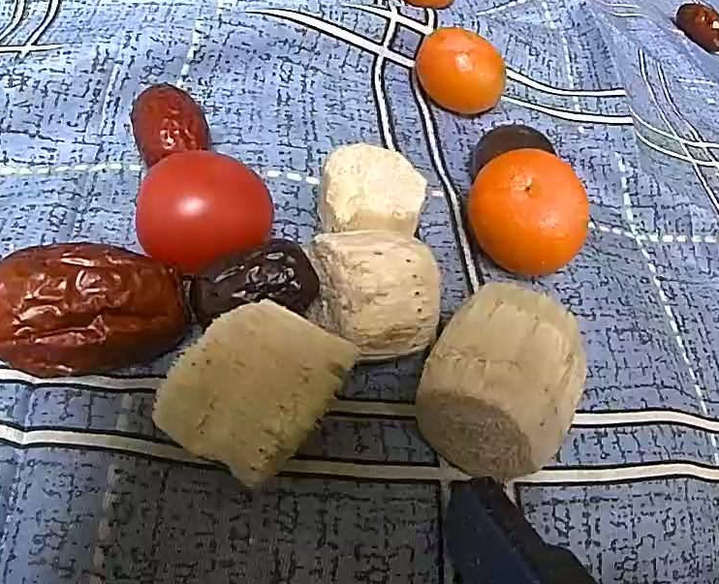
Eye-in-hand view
Query: Find the depth of the big red date. Use cm.
Result: Close to 10.5 cm.
Query: Tell me how far into the scene the red tomato sits, measured from the camera. Use cm.
Result: I'd estimate 12.7 cm.
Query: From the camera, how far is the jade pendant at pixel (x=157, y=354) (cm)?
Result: I can't spot any jade pendant.
Query: Ranking point (x=636, y=37) and the dark date at pixel (x=255, y=281) by distance from the camera, which comes out farther?
Result: That would be point (x=636, y=37).
